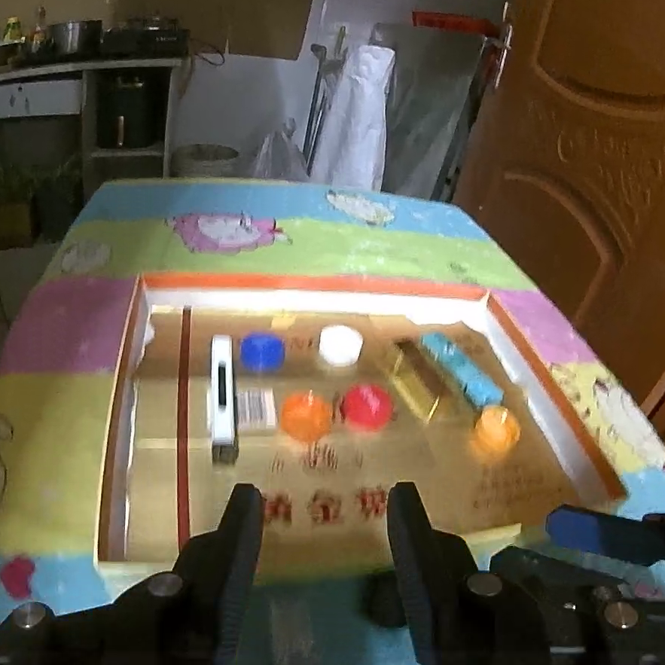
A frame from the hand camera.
Query: If a robot asked for the leftmost of the blue cap at <260, 351> and the red cap at <364, 406> picked the blue cap at <260, 351>, did it make a mistake?
Result: no
Query: Which side of the red cap at <364, 406>, right or left from the camera's view, can a gripper come in from sideways with no risk of bumping the blue cap at <260, 351>?
Result: right
